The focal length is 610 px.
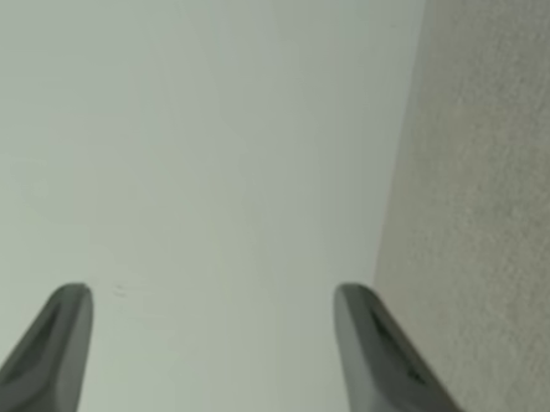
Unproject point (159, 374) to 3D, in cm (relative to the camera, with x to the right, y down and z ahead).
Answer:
(-15.8, 22.9, 80.1)

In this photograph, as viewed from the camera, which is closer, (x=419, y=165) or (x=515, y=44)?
(x=515, y=44)

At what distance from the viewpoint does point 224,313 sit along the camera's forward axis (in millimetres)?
760

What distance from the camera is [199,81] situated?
2.005ft

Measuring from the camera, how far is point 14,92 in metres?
0.60

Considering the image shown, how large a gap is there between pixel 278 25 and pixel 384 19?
9.8cm

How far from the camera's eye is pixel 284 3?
584mm

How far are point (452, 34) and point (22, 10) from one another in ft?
1.32

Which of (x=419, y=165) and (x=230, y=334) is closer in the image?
(x=419, y=165)

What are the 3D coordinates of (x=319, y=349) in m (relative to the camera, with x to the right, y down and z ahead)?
(0.058, 0.190, 0.805)

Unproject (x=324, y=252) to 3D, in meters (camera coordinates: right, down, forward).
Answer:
(0.057, 0.055, 0.727)

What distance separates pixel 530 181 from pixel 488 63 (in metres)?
0.07

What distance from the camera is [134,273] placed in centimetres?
71.5

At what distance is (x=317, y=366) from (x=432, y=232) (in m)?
0.51

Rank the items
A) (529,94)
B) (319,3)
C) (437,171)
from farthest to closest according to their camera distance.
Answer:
(319,3)
(437,171)
(529,94)

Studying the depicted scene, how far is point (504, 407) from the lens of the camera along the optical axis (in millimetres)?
265

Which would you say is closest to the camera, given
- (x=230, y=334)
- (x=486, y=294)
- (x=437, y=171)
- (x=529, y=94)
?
(x=529, y=94)

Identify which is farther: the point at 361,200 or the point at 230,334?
the point at 230,334

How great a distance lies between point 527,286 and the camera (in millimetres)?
250

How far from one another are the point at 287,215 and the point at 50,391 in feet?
2.03

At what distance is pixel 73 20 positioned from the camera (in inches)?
22.42

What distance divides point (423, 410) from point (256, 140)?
1.901ft

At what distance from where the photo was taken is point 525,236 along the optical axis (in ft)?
0.83
